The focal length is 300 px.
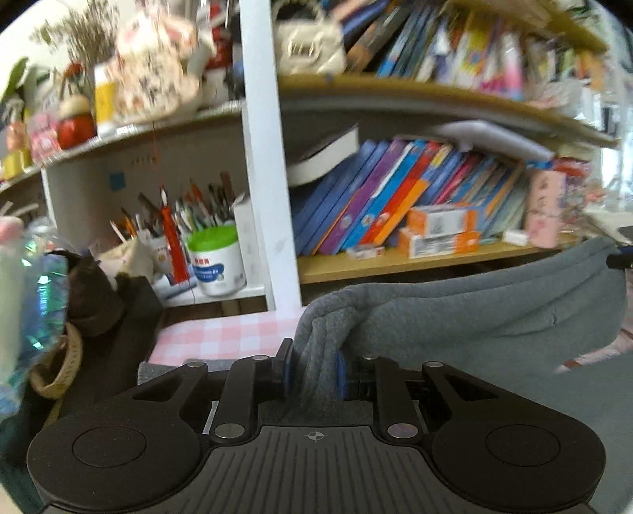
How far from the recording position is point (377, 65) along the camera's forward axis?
1.292 feet

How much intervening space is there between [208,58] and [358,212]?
338 millimetres

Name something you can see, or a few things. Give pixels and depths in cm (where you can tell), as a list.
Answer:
- grey garment (475, 312)
- pink-and-white checked cloth (222, 336): 37.5 cm
- green lid (213, 239): 44.6 cm

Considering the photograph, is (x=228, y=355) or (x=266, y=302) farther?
(x=266, y=302)

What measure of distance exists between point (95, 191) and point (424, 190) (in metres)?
0.679

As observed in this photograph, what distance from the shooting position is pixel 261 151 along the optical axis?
0.338 metres

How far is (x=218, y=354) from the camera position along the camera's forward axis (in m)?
0.344

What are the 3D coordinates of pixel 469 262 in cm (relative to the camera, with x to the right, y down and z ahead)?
(27.0, -1.8, 47.7)

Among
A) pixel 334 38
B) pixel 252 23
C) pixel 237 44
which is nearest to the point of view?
pixel 252 23

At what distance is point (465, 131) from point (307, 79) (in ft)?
0.833

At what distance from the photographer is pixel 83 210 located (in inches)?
18.07

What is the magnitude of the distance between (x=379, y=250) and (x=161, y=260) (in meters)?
0.408

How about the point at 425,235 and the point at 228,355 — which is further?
the point at 425,235

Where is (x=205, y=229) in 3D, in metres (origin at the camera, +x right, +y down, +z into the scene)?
(-0.208, -0.082, 0.520)

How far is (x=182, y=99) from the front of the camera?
0.285 metres

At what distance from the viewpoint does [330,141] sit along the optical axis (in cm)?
39.2

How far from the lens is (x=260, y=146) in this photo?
336 mm

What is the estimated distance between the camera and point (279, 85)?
325 mm
